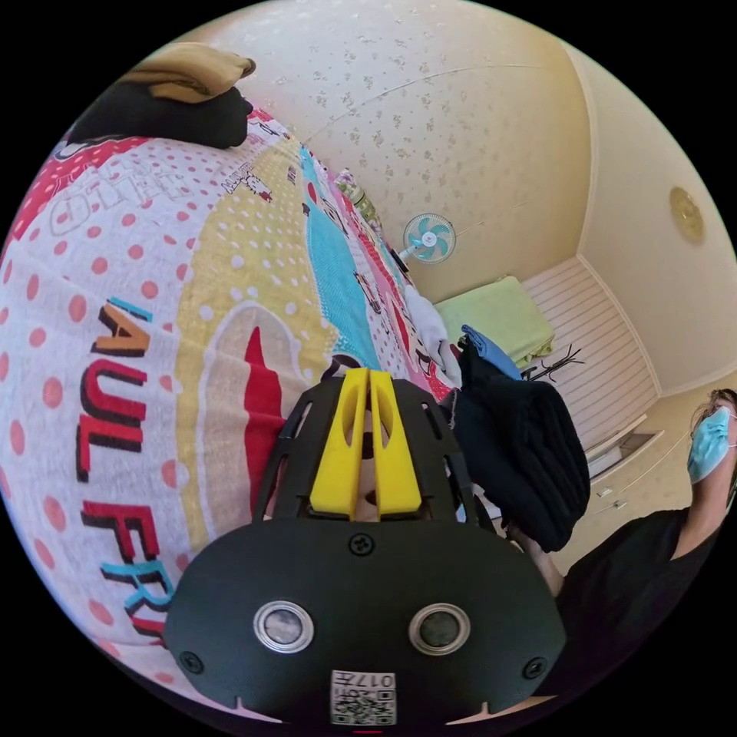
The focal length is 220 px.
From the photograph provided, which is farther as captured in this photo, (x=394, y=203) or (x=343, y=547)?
(x=394, y=203)

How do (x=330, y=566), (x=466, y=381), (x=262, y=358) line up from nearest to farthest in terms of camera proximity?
1. (x=330, y=566)
2. (x=262, y=358)
3. (x=466, y=381)

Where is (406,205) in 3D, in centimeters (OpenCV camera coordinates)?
(26.1, -127.9, 132.0)

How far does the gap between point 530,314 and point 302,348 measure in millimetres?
2783

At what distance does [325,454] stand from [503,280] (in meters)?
3.005

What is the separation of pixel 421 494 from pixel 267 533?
0.160 feet

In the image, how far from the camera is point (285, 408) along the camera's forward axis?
0.352 ft

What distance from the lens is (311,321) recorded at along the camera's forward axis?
0.553 feet

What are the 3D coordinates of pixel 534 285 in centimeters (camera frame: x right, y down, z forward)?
(219.5, -120.9, 227.9)

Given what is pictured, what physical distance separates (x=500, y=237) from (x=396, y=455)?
251.9cm

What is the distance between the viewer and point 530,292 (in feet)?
7.488

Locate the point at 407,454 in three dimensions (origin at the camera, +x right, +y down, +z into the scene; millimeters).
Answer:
(13, 29, 77)

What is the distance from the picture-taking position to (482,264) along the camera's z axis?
79.81 inches

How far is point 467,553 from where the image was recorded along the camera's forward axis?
0.137 ft

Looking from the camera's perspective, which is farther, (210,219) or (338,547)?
(210,219)

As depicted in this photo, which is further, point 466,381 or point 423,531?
point 466,381

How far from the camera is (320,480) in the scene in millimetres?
67

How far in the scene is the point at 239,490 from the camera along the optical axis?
0.067m

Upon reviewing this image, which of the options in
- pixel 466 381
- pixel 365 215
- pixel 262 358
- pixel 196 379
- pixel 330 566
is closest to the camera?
pixel 330 566

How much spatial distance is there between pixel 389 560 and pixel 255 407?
8.2cm

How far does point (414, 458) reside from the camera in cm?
7.5

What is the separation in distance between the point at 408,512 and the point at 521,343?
258.4cm

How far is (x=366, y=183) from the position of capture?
1106 mm
